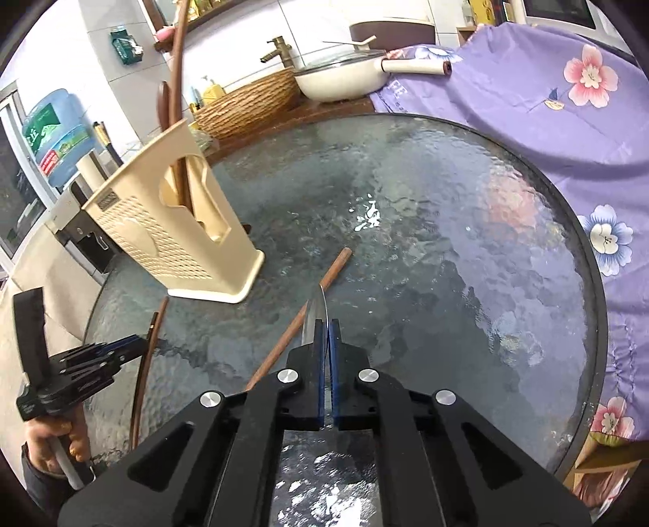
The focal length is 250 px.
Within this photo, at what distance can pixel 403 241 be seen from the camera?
208mm

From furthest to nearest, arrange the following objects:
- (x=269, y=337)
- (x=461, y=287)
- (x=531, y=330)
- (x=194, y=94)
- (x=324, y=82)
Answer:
(x=194, y=94) → (x=324, y=82) → (x=269, y=337) → (x=461, y=287) → (x=531, y=330)

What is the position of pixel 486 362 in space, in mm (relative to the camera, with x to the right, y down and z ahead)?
(101, 62, 122)

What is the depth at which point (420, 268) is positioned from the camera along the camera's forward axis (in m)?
0.185

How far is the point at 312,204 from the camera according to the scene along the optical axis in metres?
0.288

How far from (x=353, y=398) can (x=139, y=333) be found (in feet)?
0.983

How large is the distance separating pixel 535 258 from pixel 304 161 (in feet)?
1.145

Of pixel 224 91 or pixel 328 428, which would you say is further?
pixel 224 91

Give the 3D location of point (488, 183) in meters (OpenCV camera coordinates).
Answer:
(0.179, -0.085, 0.220)

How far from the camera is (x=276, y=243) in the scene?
0.859 ft

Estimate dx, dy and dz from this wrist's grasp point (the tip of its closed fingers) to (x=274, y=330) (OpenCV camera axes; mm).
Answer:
(-40, 18, 61)

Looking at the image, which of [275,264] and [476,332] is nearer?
[476,332]

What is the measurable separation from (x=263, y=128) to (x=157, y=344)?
0.633 m

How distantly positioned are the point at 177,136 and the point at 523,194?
0.318 m

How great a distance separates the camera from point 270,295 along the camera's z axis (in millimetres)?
216

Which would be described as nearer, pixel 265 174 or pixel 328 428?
pixel 328 428

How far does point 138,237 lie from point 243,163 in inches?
14.61

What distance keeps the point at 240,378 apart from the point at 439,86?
26.15 inches

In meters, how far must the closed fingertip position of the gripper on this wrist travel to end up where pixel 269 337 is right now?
0.076

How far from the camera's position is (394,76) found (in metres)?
0.500

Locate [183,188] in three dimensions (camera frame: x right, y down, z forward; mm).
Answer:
(-105, -55, 160)

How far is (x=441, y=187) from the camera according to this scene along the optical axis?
23.9cm

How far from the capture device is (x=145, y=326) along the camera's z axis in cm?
24.6

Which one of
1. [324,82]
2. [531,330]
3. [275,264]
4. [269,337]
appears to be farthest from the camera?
[324,82]

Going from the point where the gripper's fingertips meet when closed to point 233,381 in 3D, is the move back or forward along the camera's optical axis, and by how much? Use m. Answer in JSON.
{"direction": "forward", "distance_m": 0.039}

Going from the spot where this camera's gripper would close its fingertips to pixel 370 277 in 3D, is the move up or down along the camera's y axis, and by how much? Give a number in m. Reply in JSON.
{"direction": "up", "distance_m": 0.024}

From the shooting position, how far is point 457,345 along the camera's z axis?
0.136m
